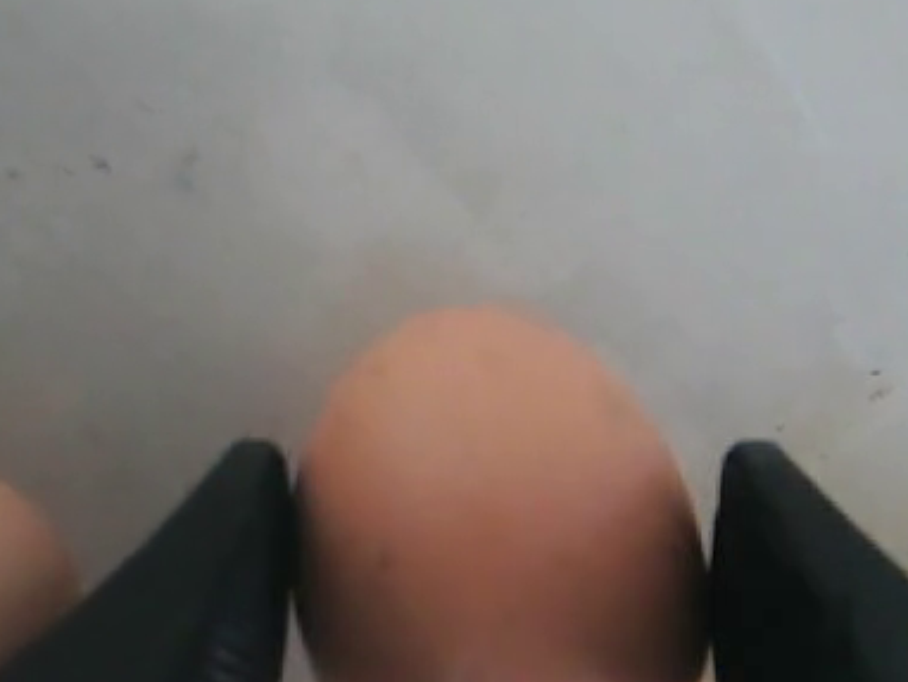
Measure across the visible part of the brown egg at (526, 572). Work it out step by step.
True span ≈ 3.7 cm
Opposite edges: (303, 572), (702, 572)
Span in the image = 702 − 303 = 399 px
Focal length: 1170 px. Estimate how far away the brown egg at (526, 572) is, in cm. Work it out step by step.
Distance from the camera = focal length × true span ÷ span in the image = 1170 × 3.7 ÷ 399 = 10.8 cm
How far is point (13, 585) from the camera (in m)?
0.11
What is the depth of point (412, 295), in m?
0.15
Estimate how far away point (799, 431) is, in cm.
16.5
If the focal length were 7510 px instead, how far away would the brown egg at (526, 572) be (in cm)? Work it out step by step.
Distance from the camera = focal length × true span ÷ span in the image = 7510 × 3.7 ÷ 399 = 69.6 cm
